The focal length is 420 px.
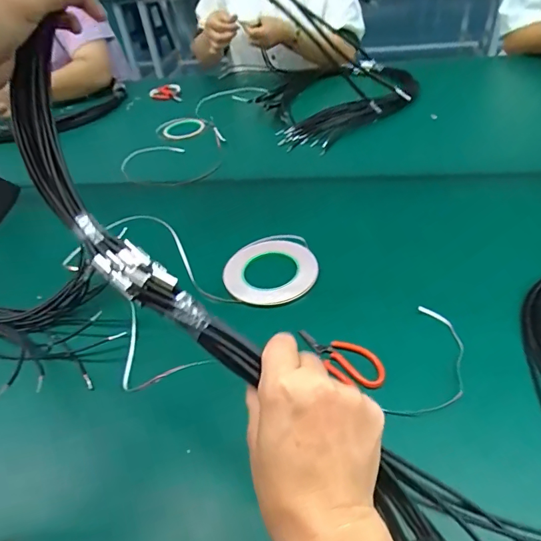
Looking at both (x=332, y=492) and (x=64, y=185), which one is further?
(x=64, y=185)

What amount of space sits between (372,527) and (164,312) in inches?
6.81

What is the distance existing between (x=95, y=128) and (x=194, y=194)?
1.146 feet

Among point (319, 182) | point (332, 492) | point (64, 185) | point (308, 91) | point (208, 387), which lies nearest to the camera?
point (332, 492)

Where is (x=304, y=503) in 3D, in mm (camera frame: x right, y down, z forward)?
(17, 115, 210)

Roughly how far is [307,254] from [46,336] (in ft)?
1.22

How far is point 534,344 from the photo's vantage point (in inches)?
17.75

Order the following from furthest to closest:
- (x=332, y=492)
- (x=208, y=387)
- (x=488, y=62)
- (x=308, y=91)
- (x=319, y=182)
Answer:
(x=488, y=62)
(x=308, y=91)
(x=319, y=182)
(x=208, y=387)
(x=332, y=492)

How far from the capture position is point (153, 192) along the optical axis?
83.5 centimetres

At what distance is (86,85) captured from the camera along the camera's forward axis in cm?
124.0

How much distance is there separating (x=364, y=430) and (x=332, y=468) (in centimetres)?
2.8

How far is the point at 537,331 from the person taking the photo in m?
0.46

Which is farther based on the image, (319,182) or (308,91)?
(308,91)

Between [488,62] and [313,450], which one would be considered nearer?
[313,450]

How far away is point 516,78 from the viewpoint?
3.726 feet

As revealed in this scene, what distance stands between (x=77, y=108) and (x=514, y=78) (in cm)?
120.0

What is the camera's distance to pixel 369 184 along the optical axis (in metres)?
0.77

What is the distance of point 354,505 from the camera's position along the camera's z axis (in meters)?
0.22

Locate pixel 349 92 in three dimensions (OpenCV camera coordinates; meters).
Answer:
(0.170, -0.382, 0.914)

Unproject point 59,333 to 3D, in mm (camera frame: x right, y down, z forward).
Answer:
(-279, 83, 562)

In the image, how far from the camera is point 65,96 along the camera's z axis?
121.7 cm

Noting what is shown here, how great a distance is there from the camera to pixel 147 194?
84.3cm

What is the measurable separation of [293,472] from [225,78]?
1110 millimetres
